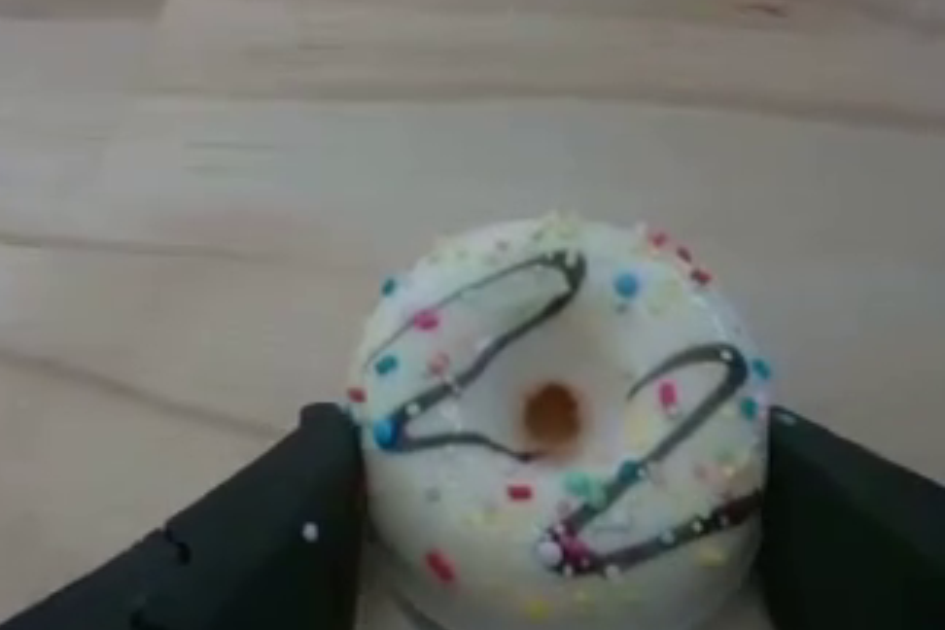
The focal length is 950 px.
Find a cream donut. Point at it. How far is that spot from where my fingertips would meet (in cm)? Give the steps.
Where the fingertips would meet: pixel (560, 440), depth ≈ 10.9 cm
Cream donut: pixel (561, 374), depth ≈ 10.0 cm
Ahead = object depth − fingertip depth = 10.0 − 10.9 = -0.9 cm
Right of the fingertips ≈ -0.1 cm
Down from the fingertips ≈ -0.8 cm
Distance = √(ahead² + right² + down²) = √((-0.9)² + (-0.1)² + (-0.8)²) = 1.2 cm
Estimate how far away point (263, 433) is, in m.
0.115
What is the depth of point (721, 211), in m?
0.128
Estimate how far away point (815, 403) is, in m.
0.113
